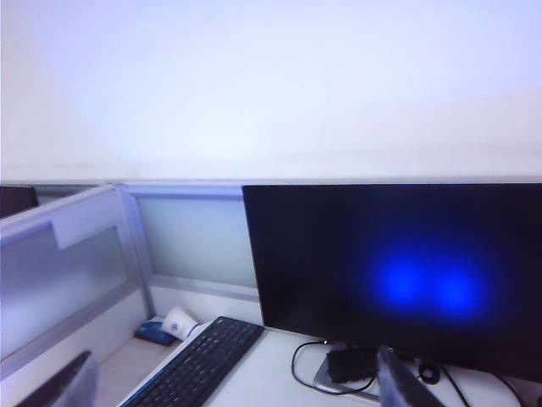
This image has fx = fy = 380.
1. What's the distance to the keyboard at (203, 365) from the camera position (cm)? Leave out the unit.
87.8
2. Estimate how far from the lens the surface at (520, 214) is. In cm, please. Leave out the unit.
54.0
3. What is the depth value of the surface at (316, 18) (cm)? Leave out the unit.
70.9
